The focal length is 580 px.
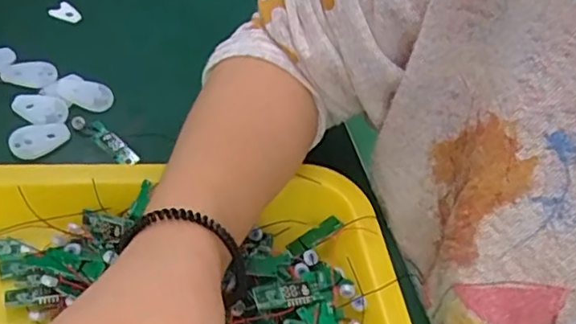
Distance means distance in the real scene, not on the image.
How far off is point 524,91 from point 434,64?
0.05m

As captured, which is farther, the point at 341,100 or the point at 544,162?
the point at 341,100

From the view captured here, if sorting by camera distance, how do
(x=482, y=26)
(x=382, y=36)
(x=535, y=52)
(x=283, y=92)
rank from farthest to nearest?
1. (x=283, y=92)
2. (x=382, y=36)
3. (x=482, y=26)
4. (x=535, y=52)

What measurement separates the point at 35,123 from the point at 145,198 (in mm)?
106

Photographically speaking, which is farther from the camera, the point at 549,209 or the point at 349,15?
the point at 349,15

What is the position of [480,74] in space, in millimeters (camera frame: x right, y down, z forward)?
(87, -39, 268)

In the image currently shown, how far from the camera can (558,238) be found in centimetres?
24.4

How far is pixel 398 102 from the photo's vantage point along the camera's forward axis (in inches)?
11.76

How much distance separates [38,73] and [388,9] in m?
0.24

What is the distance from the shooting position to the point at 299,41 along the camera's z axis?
1.040 ft

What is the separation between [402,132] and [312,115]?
2.10 inches

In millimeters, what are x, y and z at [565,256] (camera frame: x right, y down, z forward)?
(112, 38, 243)

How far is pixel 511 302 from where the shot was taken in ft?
0.87

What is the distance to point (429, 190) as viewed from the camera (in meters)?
0.32

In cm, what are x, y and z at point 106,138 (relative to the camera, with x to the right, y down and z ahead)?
(-11.7, -1.5, 36.9)

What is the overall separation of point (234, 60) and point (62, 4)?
19.1 centimetres

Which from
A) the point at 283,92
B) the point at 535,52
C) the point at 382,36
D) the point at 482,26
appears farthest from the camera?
the point at 283,92

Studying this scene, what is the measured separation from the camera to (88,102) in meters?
0.38

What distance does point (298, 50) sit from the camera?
1.044ft

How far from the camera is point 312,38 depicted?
311mm

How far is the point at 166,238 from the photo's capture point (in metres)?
0.21

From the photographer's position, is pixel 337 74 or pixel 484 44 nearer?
pixel 484 44

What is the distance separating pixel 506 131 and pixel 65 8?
0.34 meters
